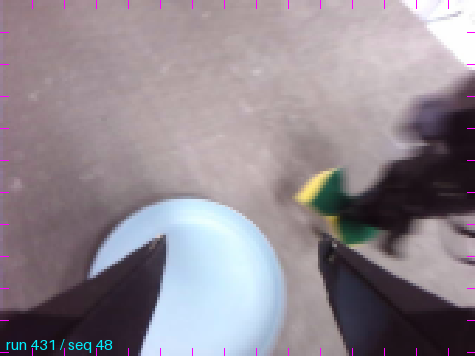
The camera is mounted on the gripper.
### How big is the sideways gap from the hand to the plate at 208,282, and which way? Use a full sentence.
The arm's lateral step to align the jaws with the plate at 208,282 is 0.04 m to the left.

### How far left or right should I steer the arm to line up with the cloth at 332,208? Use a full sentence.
Laterally, the cloth at 332,208 lies away from the gripper tips by 0.11 m to the right.

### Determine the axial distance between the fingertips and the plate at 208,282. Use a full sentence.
Looking down the gripper's axis, the fingertips are behind the plate at 208,282 by 0.20 m.

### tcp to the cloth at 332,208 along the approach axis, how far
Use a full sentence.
Ignoring sideways offset, the cloth at 332,208 is ahead of the fingertips along the approach axis by 0.27 m.

